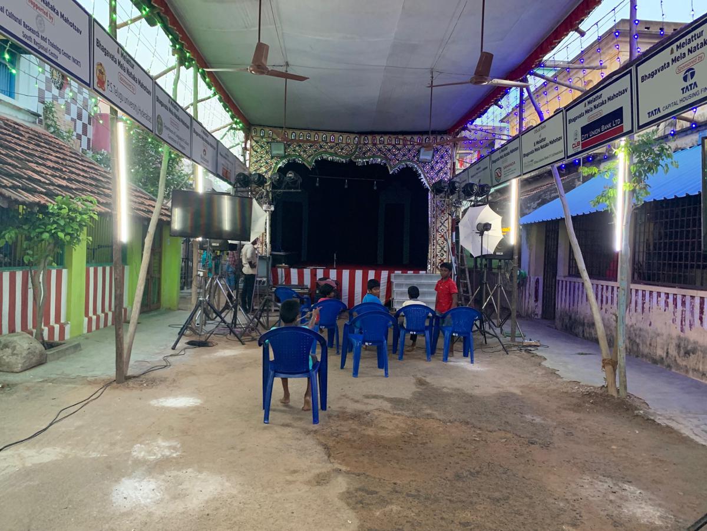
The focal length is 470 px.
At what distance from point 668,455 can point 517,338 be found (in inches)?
182

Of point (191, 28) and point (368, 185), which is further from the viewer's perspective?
point (368, 185)

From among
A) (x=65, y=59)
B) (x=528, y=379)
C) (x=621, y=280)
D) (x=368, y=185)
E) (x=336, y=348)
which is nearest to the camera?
(x=65, y=59)

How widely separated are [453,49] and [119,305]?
5.63m

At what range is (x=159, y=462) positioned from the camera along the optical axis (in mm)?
3002

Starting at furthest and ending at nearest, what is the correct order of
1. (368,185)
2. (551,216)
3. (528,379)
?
(368,185)
(551,216)
(528,379)

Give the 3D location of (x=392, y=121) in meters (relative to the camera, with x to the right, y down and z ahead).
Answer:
(0.87, -3.18, 10.34)

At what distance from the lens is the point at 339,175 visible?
509 inches

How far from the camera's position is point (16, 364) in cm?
498

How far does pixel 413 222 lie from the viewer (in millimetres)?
13586

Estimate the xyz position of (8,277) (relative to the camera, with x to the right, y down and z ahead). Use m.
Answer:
(-4.27, 0.15, 5.76)

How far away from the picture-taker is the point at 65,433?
3.44m

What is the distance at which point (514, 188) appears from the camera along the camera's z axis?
7.26 metres

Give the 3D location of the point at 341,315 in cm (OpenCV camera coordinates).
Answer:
(-27, 113, 1046)

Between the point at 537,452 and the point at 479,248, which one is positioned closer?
the point at 537,452

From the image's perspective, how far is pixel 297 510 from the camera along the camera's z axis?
2.48 m

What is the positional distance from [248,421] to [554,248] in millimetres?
8526

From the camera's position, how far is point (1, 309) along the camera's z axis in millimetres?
5660

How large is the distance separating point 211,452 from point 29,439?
1.34 meters

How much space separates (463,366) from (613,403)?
6.25 feet

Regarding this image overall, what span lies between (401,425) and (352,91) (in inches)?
257

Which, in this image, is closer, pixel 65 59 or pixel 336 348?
pixel 65 59

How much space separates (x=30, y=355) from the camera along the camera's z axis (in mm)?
5129
